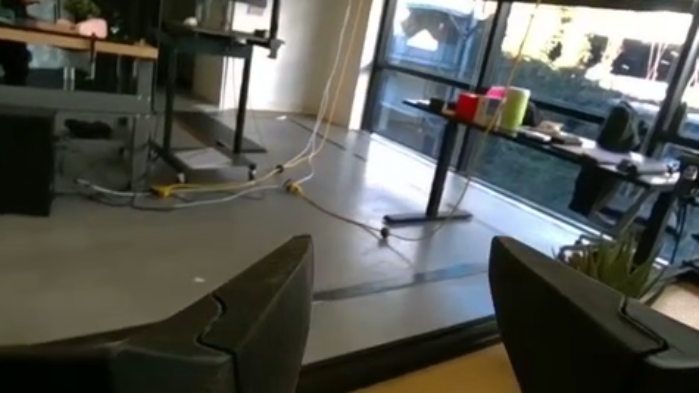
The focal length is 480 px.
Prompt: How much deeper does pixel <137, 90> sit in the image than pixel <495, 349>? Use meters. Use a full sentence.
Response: The extra depth of pixel <137, 90> over pixel <495, 349> is 1.80 metres.

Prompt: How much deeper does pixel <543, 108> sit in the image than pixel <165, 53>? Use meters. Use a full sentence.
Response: The extra depth of pixel <543, 108> over pixel <165, 53> is 1.00 metres.

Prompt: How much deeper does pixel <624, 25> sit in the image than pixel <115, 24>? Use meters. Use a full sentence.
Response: The extra depth of pixel <624, 25> over pixel <115, 24> is 1.00 metres.

